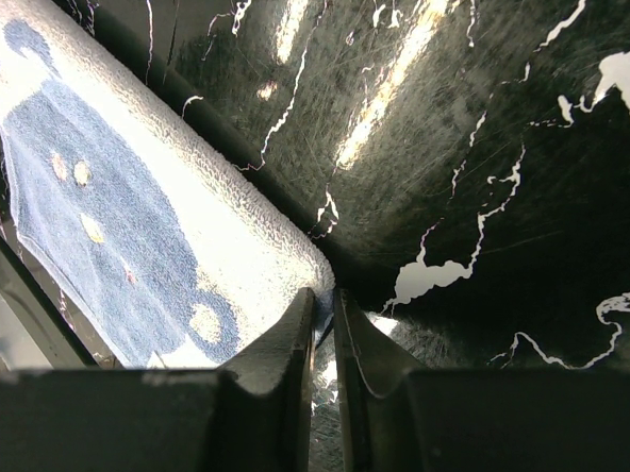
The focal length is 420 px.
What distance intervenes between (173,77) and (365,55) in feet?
0.291

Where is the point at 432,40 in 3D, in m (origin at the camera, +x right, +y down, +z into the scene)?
(0.028, -0.047, 0.099)

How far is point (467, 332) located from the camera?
0.404 feet

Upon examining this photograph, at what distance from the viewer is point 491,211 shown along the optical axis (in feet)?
0.344

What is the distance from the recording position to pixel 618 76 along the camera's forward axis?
7.9cm

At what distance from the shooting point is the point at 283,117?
13.7 cm

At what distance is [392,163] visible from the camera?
4.65 inches

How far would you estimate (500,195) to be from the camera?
10.2 centimetres

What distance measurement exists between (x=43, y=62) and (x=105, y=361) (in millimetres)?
281

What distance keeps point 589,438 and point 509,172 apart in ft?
0.262

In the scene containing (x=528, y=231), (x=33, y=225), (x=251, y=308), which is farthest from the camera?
(x=33, y=225)

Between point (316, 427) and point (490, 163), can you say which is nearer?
point (490, 163)

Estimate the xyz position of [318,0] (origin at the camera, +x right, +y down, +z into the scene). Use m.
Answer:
(0.001, -0.064, 0.114)

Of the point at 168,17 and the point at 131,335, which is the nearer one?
the point at 168,17

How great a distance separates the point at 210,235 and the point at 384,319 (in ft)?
0.263

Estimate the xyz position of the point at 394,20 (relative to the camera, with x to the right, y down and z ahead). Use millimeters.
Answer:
(20, -53, 103)

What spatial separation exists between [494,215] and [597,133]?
29 millimetres

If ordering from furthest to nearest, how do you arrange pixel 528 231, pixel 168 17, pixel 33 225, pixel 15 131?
1. pixel 33 225
2. pixel 15 131
3. pixel 168 17
4. pixel 528 231

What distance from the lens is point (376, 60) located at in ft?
0.359

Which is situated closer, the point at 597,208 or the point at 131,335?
the point at 597,208

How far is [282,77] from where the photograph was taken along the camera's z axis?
0.131 m

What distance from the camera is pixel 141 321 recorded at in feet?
0.847

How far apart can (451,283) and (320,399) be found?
3.77 inches
